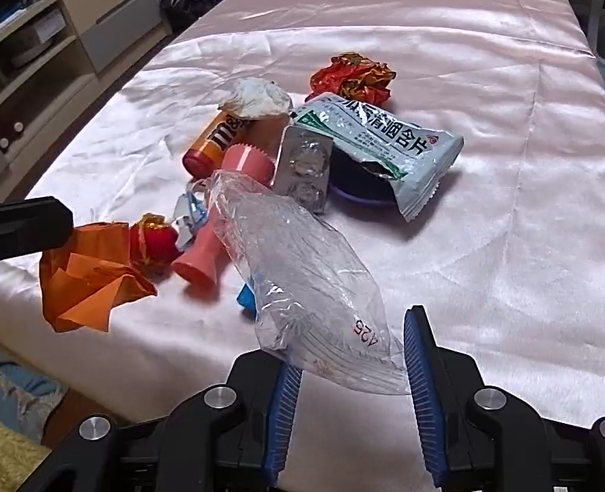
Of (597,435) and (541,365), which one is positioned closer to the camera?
(597,435)

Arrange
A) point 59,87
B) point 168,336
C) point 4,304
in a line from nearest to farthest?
point 168,336 < point 4,304 < point 59,87

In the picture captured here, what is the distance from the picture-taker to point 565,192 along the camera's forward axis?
0.725ft

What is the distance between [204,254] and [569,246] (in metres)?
0.205

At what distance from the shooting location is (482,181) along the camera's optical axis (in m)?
0.244

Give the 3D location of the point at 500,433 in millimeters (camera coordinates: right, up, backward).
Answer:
(36, -36, -66)

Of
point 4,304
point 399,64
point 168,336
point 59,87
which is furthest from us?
point 59,87

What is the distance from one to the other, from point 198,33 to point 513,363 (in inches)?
21.59

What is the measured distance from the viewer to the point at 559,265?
0.194 meters

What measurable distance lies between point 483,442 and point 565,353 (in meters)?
0.131

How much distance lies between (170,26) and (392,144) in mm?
1871

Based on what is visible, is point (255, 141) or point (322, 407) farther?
point (255, 141)

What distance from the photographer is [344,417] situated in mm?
178

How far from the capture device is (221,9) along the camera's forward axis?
1.878ft

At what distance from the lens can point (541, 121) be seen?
0.263 m

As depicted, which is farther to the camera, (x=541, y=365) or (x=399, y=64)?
(x=399, y=64)

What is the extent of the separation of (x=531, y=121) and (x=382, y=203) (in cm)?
14.0

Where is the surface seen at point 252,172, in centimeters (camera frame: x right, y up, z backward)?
(-3.2, 4.6, -25.9)

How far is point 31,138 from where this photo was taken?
1.255 metres

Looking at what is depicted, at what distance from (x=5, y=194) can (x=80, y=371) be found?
1.347m

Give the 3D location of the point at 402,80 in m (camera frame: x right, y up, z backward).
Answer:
(0.083, 0.141, -0.332)

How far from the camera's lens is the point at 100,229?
156mm

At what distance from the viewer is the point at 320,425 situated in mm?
180
